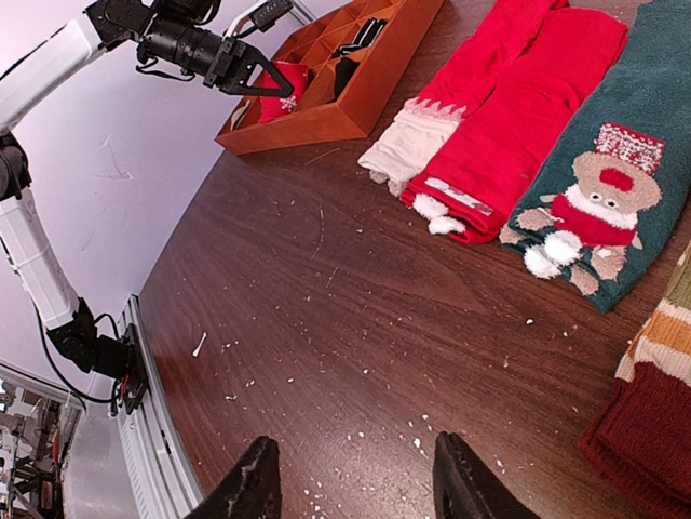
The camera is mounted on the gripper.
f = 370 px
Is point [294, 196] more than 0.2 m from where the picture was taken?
yes
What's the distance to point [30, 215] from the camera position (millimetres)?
344 mm
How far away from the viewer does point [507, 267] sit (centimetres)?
20.1 cm
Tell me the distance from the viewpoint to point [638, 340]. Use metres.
0.132 m
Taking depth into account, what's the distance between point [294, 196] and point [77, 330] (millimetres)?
368 mm
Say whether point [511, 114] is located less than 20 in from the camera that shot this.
yes
